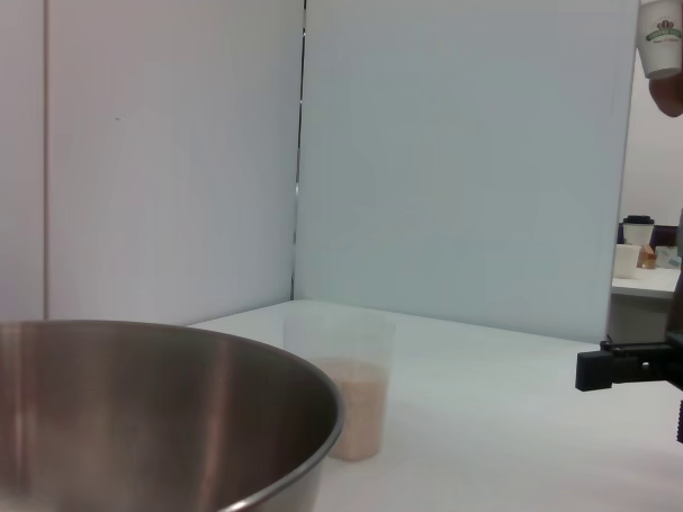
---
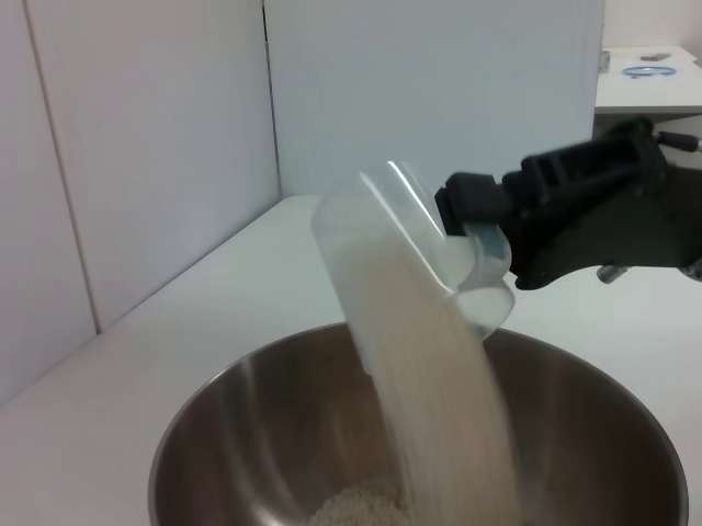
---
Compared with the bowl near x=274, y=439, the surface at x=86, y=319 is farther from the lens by 8 inches.
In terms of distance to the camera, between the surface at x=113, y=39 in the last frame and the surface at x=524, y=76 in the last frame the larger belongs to the surface at x=524, y=76 in the last frame.
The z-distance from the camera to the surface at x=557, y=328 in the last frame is 22 inches.
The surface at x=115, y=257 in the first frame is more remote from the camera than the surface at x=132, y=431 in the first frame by 12 inches.
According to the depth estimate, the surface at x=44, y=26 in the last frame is 19 inches from the camera.
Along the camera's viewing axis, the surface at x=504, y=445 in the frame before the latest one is 17 inches out.
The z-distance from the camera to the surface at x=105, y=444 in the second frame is 17 inches.
